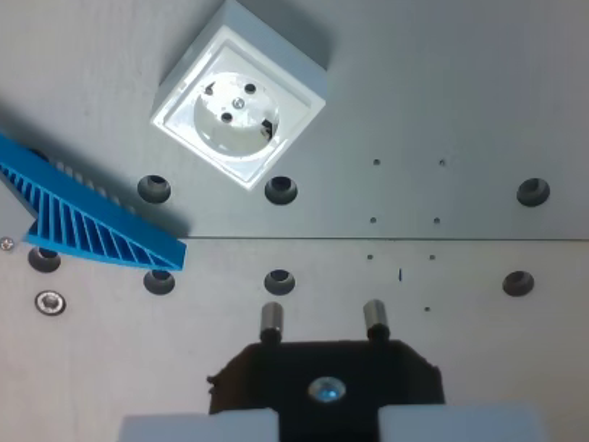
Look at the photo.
- Given the spot at pixel (582, 190) and the spot at pixel (303, 118), return the one closer to the camera.
= spot at pixel (303, 118)
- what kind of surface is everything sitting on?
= it's a pale grey metal surface with round holes in it and a seam running across.
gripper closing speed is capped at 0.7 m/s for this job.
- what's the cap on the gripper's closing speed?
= the closing speed is capped at 0.7 m/s.
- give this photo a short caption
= gripper above a metal worktop
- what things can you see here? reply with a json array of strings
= ["white power socket", "blue ribbed plastic piece", "metal worktop with holes", "screws", "black gripper with two metal pins"]
